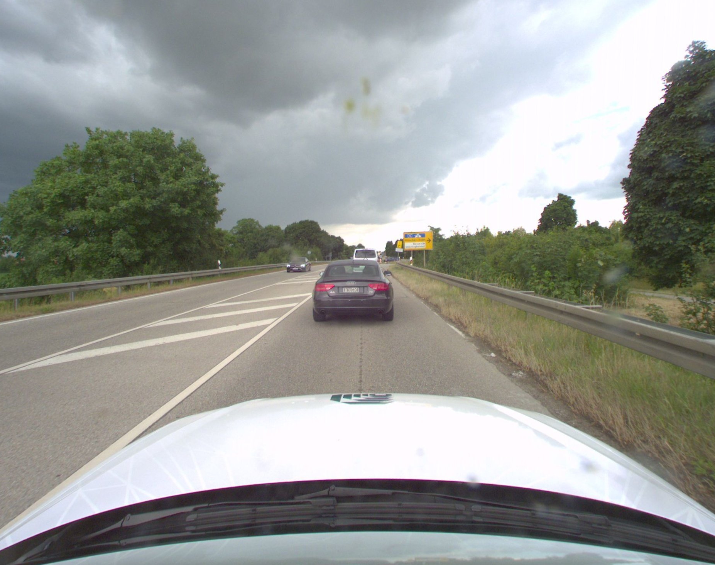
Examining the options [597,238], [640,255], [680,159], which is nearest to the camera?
[680,159]

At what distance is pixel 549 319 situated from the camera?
6.01 metres

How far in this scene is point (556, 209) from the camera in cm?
3527

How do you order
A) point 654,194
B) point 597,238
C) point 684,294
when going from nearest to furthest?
point 684,294 → point 654,194 → point 597,238

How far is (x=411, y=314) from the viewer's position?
9.42m

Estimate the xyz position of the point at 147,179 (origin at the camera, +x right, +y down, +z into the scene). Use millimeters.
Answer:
(-12054, -5858, 21003)

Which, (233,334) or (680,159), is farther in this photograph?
(680,159)

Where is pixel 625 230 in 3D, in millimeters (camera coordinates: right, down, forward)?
(7671, -1491, 10640)

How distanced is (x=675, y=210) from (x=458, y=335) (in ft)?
23.5

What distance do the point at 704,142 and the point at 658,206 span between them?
3.24 metres

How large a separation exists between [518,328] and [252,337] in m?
4.71

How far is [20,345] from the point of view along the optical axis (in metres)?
6.64

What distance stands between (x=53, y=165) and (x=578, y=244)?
111ft

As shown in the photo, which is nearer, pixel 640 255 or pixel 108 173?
pixel 640 255

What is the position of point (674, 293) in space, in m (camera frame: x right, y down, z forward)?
(4.87, 0.16, 5.80)

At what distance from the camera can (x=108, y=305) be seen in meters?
12.2

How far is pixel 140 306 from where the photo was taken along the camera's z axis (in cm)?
1178

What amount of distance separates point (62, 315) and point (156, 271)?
1094 centimetres

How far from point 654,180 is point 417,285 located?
8.59m

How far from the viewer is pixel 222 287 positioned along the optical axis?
59.7 feet

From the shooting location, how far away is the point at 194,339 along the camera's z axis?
7099 mm

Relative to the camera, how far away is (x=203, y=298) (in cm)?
1381

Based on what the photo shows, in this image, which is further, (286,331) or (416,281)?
(416,281)
